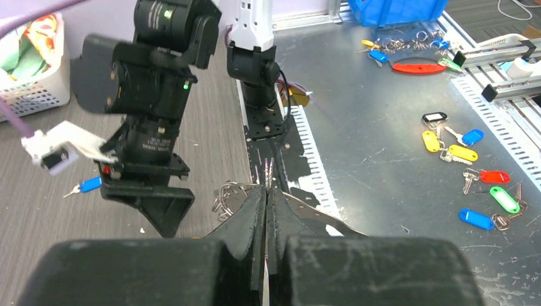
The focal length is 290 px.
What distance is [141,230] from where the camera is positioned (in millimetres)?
476

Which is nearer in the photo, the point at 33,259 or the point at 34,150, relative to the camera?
the point at 34,150

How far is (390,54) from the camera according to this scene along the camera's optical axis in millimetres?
695

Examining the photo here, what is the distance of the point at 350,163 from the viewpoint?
53.0cm

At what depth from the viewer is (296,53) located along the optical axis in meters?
0.723

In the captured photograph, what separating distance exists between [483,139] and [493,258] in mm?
231

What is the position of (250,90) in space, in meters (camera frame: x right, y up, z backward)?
(-0.038, 0.120, -0.569)

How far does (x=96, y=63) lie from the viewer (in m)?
0.245

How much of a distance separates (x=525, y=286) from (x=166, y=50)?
552mm

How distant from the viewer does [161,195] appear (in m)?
0.329

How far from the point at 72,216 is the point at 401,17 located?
857 mm

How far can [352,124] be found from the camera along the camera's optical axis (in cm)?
58.1

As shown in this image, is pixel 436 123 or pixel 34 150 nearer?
pixel 34 150

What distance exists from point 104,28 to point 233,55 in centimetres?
45.1

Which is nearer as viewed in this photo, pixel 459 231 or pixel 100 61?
pixel 100 61

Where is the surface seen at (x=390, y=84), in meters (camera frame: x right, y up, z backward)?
(0.263, 0.150, -0.642)

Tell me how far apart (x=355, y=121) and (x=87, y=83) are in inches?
18.49

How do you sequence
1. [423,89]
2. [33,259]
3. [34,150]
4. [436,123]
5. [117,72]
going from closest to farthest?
[117,72], [34,150], [33,259], [436,123], [423,89]

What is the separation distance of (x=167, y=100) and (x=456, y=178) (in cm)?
48.0

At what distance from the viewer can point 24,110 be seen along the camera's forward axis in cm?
61.6

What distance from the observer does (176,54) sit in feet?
0.999

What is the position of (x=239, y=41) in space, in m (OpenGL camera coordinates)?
(-0.051, 0.185, -0.486)

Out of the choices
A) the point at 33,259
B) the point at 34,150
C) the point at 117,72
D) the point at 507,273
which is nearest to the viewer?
the point at 117,72
